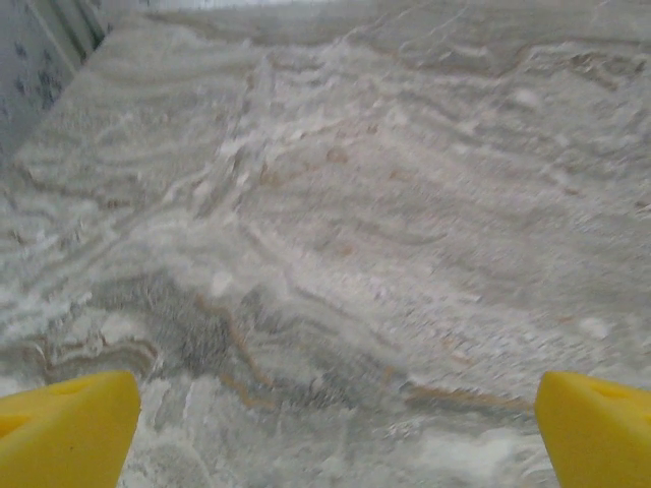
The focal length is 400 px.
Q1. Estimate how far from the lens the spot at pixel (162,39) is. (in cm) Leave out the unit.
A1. 37

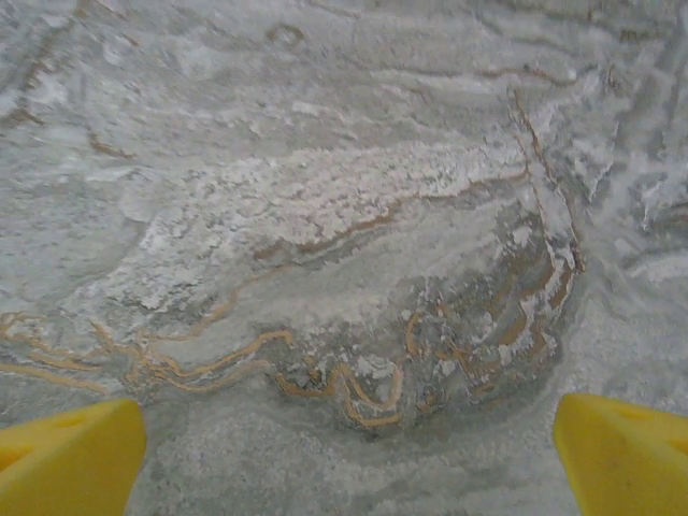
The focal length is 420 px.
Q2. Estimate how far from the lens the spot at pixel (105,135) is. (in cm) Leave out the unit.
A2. 14

